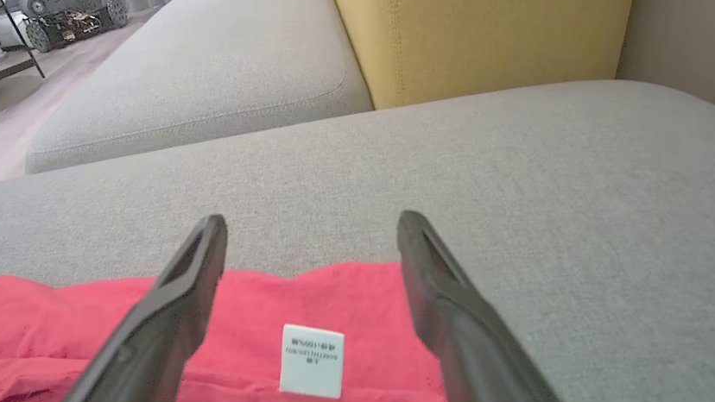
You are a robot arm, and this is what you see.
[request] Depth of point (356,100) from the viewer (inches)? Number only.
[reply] 25.3
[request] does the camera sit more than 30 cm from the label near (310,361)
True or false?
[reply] false
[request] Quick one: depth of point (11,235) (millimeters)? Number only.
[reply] 337
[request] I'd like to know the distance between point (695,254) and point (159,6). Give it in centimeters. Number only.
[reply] 397.7
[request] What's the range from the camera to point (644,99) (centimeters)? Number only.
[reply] 42.3
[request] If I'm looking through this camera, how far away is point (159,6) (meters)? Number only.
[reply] 3.359
